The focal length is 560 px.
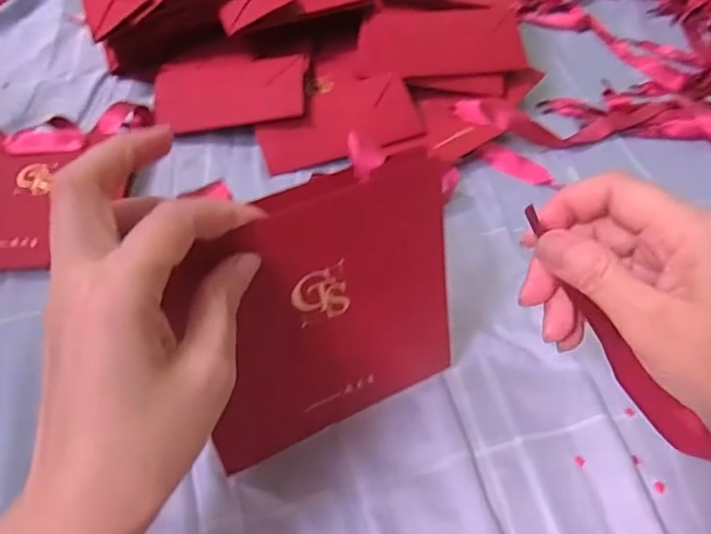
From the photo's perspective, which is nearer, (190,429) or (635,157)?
(190,429)

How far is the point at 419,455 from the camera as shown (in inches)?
11.75

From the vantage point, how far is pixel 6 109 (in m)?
0.532

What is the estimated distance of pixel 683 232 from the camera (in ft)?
0.665

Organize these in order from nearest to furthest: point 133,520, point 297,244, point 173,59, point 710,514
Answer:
point 133,520 < point 297,244 < point 710,514 < point 173,59

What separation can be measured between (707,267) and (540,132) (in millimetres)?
319

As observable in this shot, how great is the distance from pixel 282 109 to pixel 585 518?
1.267ft

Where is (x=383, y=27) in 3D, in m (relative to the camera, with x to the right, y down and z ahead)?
(0.027, -0.227, 0.531)

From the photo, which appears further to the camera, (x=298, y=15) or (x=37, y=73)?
(x=37, y=73)

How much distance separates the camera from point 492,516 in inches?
10.91

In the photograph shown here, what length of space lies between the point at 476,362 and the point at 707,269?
0.536ft

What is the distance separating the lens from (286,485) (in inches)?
11.30

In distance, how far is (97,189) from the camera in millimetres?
202

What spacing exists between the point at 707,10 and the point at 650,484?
644mm

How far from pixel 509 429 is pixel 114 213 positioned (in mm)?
232

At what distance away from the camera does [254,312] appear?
0.823ft

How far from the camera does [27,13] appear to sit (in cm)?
68.7

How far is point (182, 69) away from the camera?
1.767 ft

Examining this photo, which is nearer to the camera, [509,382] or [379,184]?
[379,184]

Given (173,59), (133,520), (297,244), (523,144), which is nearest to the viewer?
(133,520)

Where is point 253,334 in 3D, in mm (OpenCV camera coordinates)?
(-46, 31, 255)

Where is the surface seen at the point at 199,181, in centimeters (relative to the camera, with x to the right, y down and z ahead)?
(-13.0, -7.2, 47.3)

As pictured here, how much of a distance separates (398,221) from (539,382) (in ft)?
0.469
